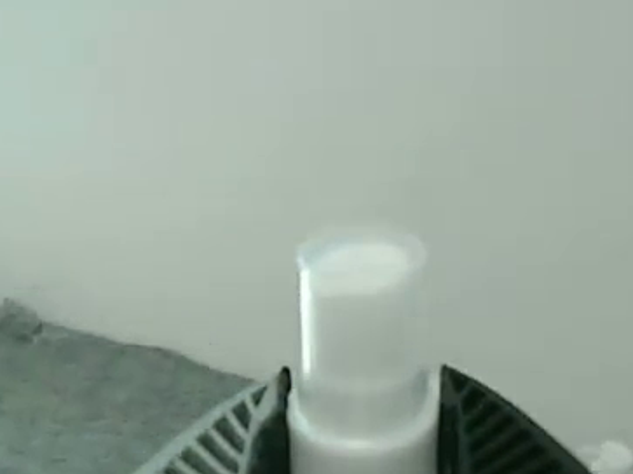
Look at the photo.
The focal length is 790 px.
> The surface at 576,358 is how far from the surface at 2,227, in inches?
Around 15.8in.
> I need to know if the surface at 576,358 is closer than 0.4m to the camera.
no
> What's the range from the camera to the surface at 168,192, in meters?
Looks like 0.528m.
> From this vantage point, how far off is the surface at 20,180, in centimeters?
It's about 53.7cm away.
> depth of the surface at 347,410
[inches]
Approximately 4.5in.
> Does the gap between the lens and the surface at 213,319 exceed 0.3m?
yes
